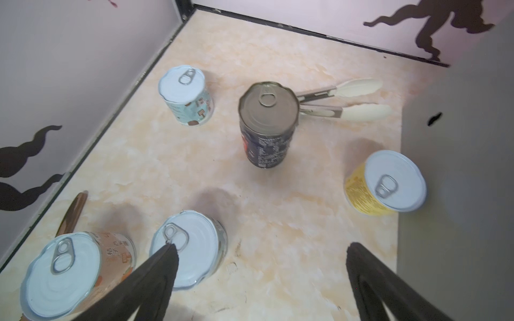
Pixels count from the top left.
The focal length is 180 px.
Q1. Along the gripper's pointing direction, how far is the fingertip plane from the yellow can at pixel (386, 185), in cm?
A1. Around 12.2 cm.

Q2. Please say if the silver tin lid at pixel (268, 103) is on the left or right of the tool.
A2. Right.

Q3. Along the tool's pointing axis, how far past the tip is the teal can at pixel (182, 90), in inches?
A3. Around 9.2 in.

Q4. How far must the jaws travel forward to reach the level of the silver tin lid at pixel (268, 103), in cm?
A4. Around 15.9 cm.

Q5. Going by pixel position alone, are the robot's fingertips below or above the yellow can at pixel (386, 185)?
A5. Below.

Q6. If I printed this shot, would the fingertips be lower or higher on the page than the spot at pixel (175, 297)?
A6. Higher.

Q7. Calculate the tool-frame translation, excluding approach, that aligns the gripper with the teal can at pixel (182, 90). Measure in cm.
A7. 11.7 cm left; 4.2 cm up.

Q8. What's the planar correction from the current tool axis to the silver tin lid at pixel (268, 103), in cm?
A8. 1.3 cm right; 4.0 cm up.

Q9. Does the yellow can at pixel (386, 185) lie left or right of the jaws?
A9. Right.

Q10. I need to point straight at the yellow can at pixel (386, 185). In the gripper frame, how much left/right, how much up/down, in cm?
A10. 16.2 cm right; 4.9 cm down.

